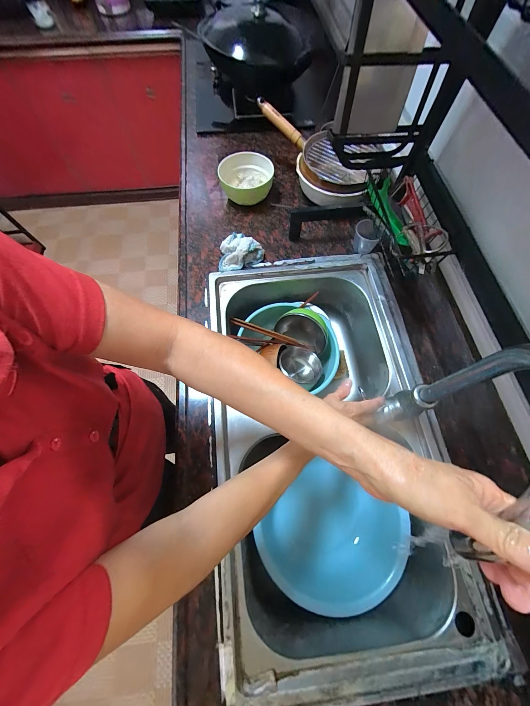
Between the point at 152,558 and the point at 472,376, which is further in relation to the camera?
the point at 472,376

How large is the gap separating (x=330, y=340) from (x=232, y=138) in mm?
839

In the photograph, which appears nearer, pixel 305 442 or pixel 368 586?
pixel 305 442

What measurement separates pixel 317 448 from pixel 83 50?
7.102 ft

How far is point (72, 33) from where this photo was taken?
1460mm

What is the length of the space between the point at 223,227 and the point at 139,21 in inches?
63.97

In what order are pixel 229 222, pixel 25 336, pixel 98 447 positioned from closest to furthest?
pixel 25 336 < pixel 98 447 < pixel 229 222

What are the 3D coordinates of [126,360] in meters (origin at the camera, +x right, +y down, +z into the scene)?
(-0.149, 0.008, 0.267)

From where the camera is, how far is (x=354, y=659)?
38.1 centimetres

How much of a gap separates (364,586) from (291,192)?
0.999 meters

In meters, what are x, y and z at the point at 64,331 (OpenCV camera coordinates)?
(-0.168, -0.018, 0.206)

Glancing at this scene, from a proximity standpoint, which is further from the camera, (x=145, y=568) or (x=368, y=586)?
(x=368, y=586)

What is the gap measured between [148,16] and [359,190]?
5.568ft

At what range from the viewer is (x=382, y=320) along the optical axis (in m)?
0.592

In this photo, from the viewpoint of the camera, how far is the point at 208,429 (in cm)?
49.5

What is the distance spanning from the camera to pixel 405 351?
1.824 ft

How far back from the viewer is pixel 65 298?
203mm

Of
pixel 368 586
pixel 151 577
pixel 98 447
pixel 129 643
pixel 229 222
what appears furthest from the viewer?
pixel 129 643

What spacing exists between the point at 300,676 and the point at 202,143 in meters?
1.314

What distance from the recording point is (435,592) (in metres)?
0.471

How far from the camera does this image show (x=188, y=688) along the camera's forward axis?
368mm

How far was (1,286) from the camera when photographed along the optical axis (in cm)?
17.6

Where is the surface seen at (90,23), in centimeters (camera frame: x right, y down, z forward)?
(-96.7, -182.8, 136.9)
